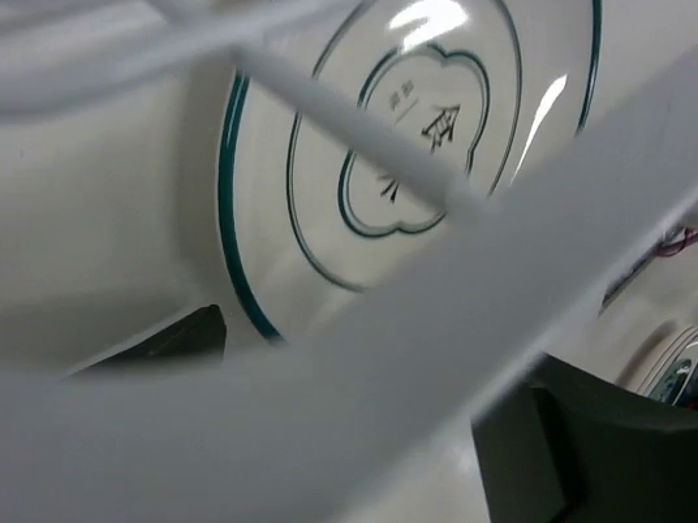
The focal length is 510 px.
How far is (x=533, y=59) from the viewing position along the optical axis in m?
0.21

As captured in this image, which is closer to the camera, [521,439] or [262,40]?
[521,439]

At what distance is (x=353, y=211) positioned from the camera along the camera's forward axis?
0.18 m

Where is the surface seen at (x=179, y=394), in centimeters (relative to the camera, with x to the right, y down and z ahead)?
(-3.7, 2.9, 11.2)

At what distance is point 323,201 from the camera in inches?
6.63

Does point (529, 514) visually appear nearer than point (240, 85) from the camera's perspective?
Yes

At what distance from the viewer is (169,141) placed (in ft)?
0.42

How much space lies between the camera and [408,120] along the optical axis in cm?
17.7

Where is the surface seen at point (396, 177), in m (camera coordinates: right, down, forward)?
(0.017, -0.030, 0.181)

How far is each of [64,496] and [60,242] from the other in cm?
7.2

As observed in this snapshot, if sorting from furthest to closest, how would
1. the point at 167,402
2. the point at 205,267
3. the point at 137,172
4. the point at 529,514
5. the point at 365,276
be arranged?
the point at 365,276, the point at 205,267, the point at 137,172, the point at 167,402, the point at 529,514

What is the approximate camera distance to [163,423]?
0.341 ft

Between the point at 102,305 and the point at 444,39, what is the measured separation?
136mm

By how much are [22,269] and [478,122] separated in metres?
0.16

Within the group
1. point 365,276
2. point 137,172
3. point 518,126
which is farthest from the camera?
point 518,126

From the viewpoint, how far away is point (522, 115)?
0.22 meters

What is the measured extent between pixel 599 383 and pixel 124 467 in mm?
82

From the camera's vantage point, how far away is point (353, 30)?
0.15 m

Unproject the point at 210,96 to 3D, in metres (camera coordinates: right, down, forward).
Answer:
(-0.035, -0.042, 0.130)

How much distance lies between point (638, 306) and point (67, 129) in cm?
52.0

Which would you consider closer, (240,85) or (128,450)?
(128,450)

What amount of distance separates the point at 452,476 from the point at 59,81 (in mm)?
341

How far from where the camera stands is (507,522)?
9.7 centimetres
